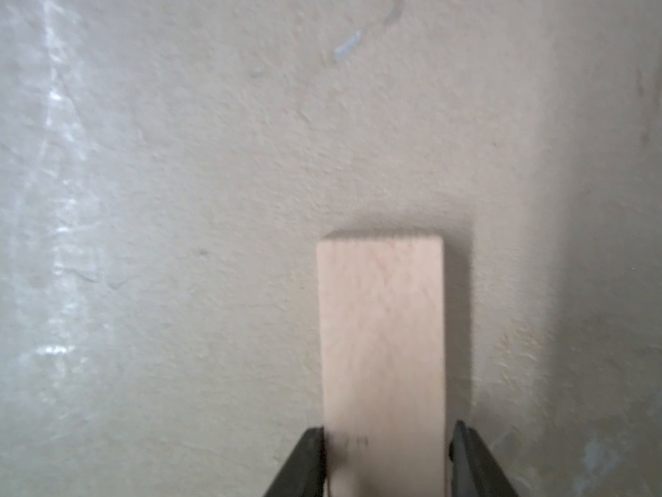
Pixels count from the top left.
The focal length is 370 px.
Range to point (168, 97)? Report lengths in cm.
10 centimeters
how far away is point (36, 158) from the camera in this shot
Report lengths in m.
0.10 meters
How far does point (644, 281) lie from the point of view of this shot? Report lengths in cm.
10 centimeters
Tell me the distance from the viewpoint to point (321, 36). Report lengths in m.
0.09 meters
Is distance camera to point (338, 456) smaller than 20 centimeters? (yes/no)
Yes
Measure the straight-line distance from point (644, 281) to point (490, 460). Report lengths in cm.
8 centimeters
